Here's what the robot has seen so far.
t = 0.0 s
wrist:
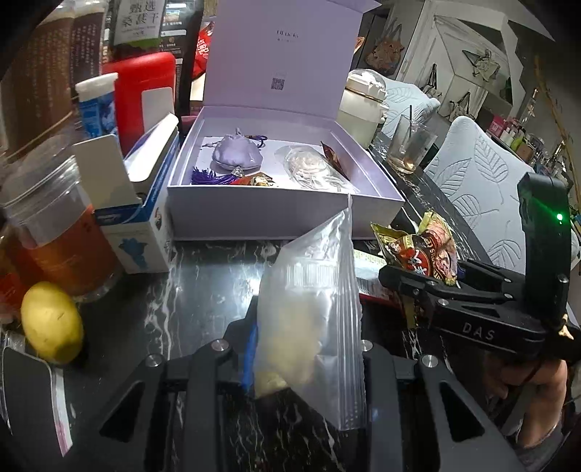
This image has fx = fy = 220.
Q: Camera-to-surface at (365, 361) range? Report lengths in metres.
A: 0.072 metres
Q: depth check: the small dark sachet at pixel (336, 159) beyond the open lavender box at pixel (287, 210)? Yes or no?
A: yes
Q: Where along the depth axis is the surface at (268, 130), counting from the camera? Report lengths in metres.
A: 0.329 metres
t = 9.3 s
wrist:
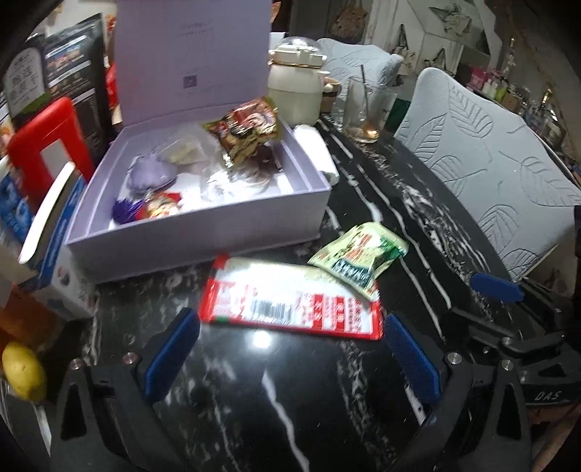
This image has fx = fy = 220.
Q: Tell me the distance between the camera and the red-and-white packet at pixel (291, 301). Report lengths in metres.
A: 0.158 metres
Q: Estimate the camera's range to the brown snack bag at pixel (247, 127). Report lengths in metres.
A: 0.205 metres
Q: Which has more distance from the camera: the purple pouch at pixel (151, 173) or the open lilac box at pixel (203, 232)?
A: the purple pouch
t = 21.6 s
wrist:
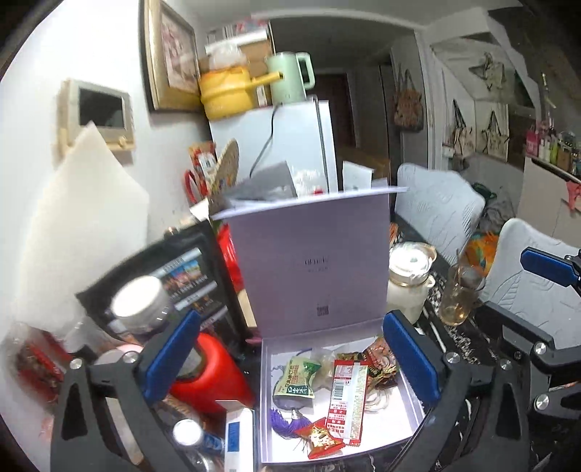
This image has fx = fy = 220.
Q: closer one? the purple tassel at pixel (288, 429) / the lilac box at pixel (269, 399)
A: the purple tassel
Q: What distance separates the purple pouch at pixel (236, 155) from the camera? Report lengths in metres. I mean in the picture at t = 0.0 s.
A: 0.248 metres
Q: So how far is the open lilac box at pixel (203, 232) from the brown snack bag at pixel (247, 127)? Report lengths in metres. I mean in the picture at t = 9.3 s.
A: 0.125 metres
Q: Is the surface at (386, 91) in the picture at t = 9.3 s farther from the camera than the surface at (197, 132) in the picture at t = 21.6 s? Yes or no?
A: no
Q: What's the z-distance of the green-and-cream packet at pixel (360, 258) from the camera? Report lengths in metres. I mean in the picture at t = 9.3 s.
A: 0.181 metres
